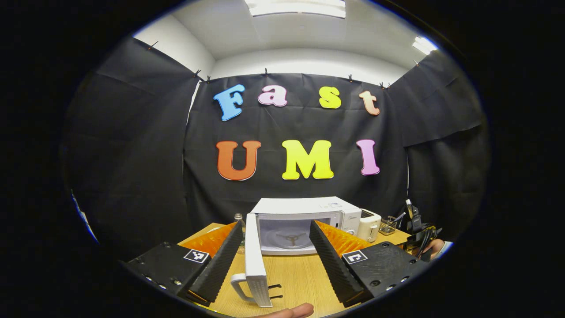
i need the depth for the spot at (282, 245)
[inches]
18.8 in
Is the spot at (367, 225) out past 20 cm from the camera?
yes
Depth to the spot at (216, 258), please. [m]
0.063 m
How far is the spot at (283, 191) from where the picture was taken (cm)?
82.8 cm
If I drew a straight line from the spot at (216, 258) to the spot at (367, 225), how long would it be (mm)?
578 mm
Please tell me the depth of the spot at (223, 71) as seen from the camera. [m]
1.006 m
